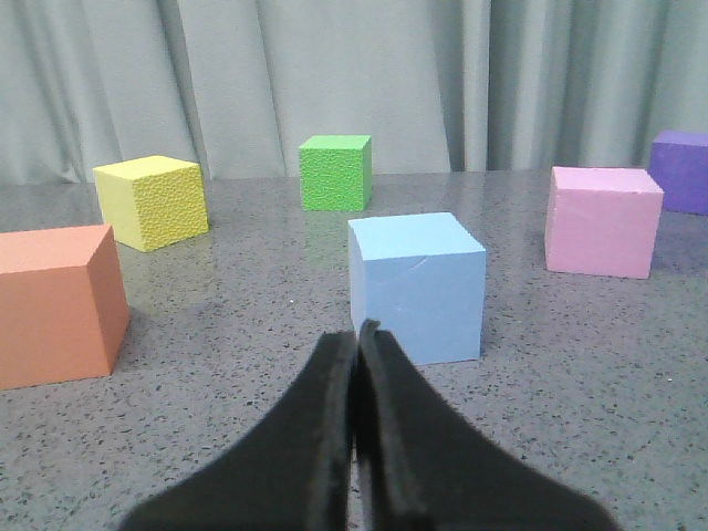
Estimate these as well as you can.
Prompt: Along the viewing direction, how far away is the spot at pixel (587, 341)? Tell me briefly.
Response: Looks like 293 mm.

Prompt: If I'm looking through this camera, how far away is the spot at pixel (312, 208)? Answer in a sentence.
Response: Its depth is about 518 mm.

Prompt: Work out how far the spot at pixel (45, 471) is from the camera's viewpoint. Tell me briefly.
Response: Somewhere near 218 mm.

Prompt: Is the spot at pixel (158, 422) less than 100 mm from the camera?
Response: No.

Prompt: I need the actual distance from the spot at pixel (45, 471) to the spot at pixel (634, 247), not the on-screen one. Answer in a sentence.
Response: The distance is about 344 mm.

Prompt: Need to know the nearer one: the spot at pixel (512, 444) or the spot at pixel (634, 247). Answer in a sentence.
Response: It's the spot at pixel (512, 444).

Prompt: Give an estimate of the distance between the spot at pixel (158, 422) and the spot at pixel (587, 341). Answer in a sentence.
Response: That's roughly 220 mm.

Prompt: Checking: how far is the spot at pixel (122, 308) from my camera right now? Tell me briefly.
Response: Somewhere near 313 mm.

